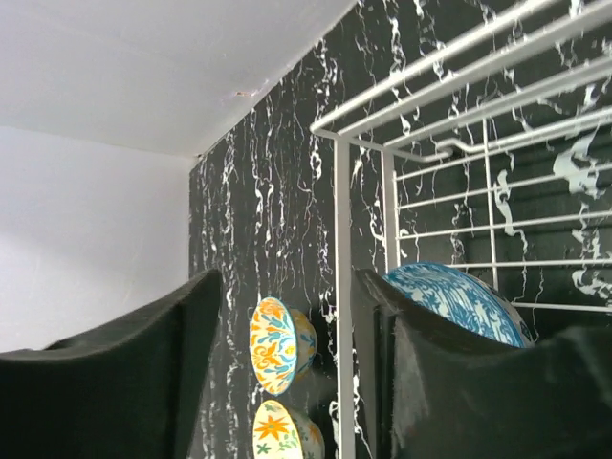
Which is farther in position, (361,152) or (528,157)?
(361,152)

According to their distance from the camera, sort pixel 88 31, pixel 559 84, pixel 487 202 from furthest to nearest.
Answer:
1. pixel 88 31
2. pixel 487 202
3. pixel 559 84

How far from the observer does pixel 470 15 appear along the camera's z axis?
332mm

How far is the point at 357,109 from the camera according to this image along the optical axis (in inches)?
17.83

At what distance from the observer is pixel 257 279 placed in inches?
25.12

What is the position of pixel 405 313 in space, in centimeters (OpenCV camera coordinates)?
(2.5, 2.0, 9.5)

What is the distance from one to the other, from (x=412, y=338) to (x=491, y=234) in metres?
0.259

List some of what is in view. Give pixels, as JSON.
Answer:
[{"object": "blue bowl", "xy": [459, 299]}]

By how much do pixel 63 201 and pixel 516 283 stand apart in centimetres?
90.4

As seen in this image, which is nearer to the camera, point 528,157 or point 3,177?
point 528,157

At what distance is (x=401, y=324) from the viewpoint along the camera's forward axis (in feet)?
0.287

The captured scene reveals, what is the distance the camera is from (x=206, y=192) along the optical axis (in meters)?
0.883

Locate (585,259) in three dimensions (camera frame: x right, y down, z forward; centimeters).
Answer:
(18.5, 1.8, 24.7)

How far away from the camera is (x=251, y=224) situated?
674 millimetres

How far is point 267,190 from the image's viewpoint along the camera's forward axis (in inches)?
24.84

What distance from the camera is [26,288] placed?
783mm

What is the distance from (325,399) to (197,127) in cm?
62.8

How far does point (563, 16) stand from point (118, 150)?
0.913 meters
